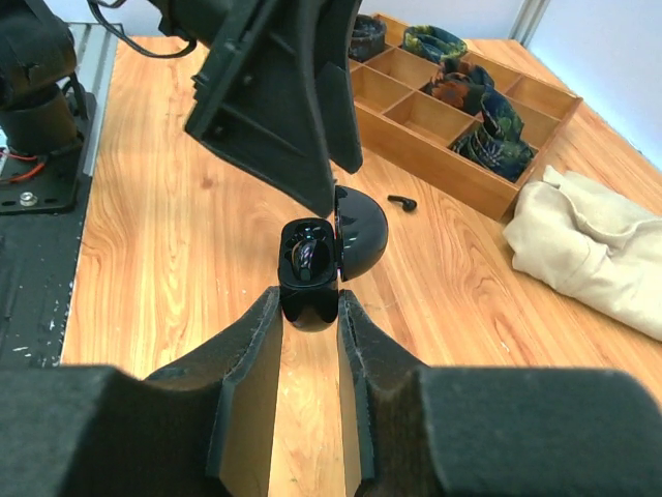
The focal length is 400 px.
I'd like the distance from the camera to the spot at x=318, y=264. approximately 5.1 inches
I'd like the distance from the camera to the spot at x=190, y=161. approximately 17.7 inches
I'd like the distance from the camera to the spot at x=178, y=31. approximately 8.8 inches
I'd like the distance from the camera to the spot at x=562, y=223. approximately 14.9 inches
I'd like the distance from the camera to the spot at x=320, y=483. approximately 10.4 inches
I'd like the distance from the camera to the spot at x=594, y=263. approximately 14.1 inches
